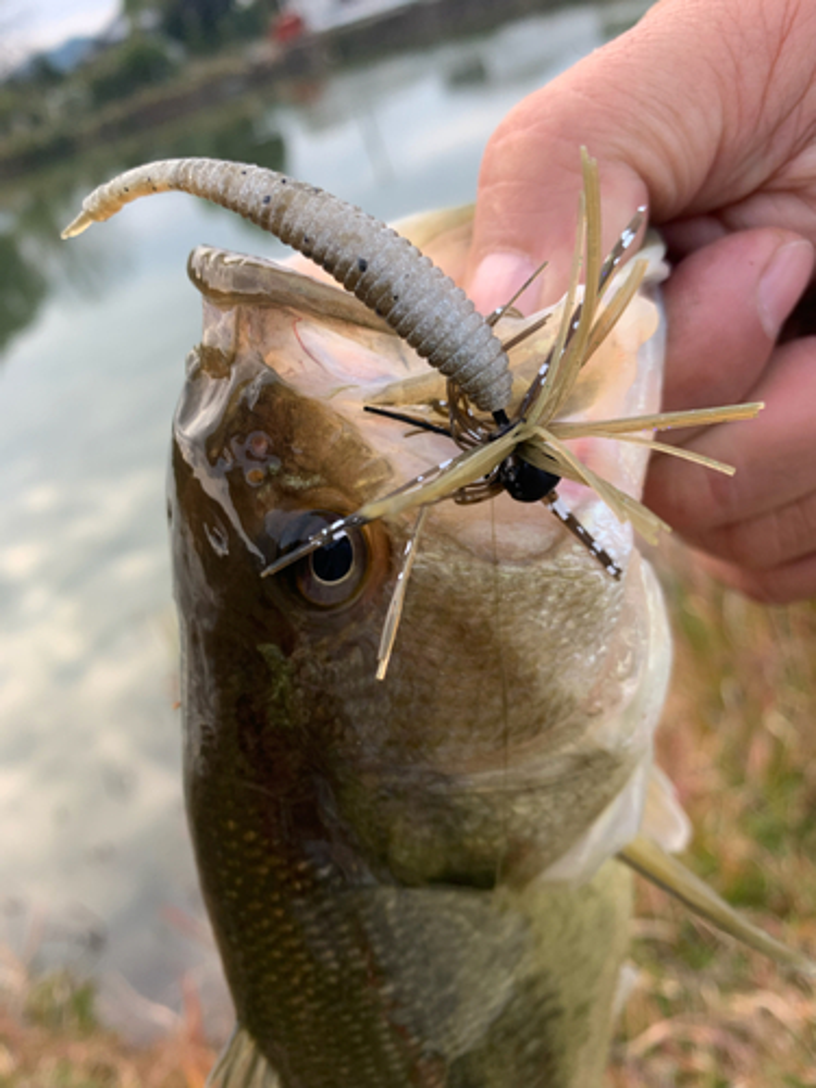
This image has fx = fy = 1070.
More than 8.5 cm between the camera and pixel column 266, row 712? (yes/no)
Yes.
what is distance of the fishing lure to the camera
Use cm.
14.0
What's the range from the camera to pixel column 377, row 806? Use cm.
20.3
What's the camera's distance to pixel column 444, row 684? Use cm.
19.0
